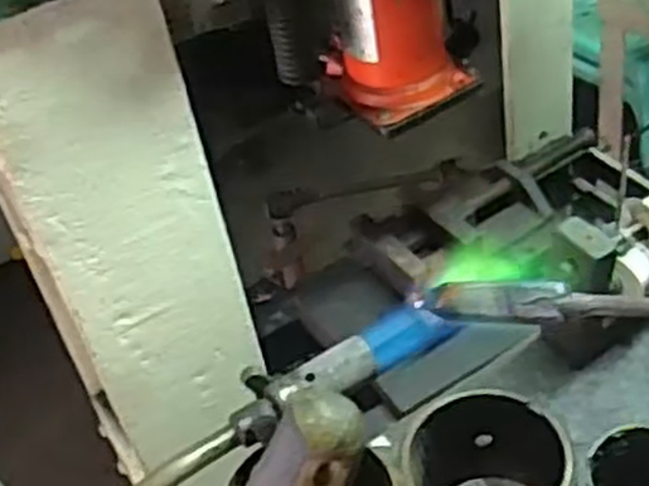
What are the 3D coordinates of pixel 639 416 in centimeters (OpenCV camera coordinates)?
(25.6, 14.0, 74.9)

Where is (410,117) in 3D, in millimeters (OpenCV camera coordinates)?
(85, -124, 905)

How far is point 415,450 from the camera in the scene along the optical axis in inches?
19.41

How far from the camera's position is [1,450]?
7.458 feet

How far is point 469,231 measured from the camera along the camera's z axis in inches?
42.43

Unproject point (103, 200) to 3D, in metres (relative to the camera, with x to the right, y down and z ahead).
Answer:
(-0.152, -0.030, 0.657)

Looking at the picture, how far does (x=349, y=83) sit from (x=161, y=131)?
32.9 cm

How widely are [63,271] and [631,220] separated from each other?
1.436ft

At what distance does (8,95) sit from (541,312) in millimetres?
346

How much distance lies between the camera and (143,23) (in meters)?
0.589

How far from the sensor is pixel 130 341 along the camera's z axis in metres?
0.736

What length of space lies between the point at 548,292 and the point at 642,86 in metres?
1.472

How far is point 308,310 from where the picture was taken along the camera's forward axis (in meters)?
1.129

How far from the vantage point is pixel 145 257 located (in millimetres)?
703

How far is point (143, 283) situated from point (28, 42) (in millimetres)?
218

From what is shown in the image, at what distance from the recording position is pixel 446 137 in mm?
2740

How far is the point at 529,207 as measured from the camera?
114.2 cm

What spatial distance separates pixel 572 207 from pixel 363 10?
2.431ft
